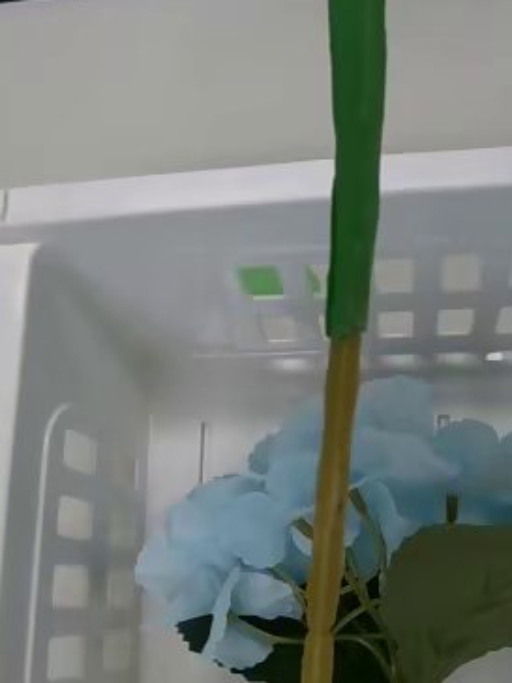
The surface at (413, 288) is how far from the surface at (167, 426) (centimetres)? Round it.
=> 13
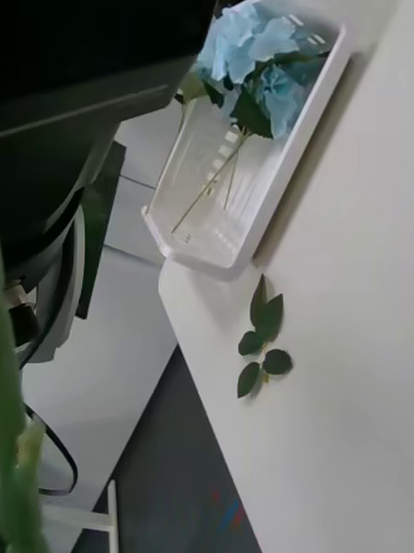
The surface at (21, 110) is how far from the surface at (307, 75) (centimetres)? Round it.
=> 63
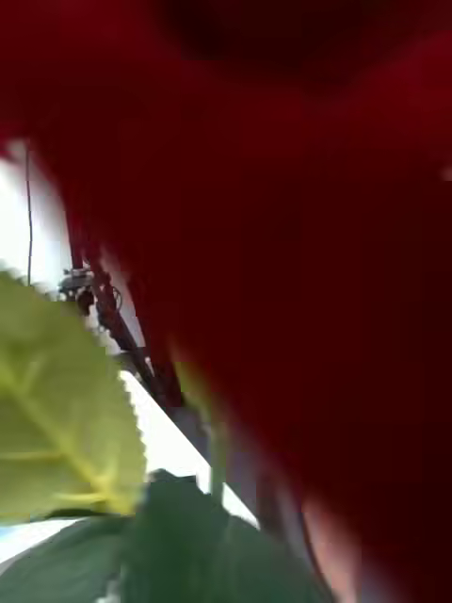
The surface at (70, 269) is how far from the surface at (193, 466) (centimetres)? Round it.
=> 73
